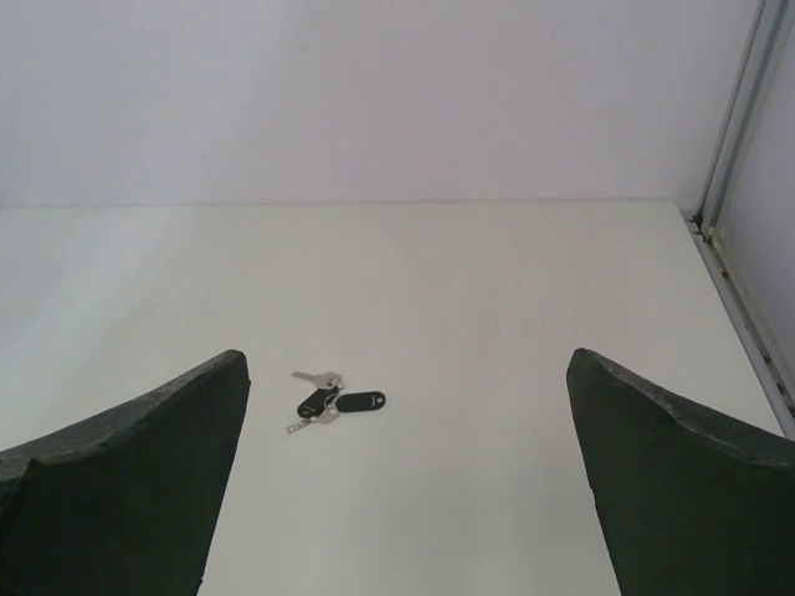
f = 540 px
**Need depth of the silver key at (329,379) from the camera. Report lengths in millimeters.**
540 mm

**teleop check: sideways distance from claw to the silver key at (329,379)? Report lengths in millimeters.**
left 81 mm

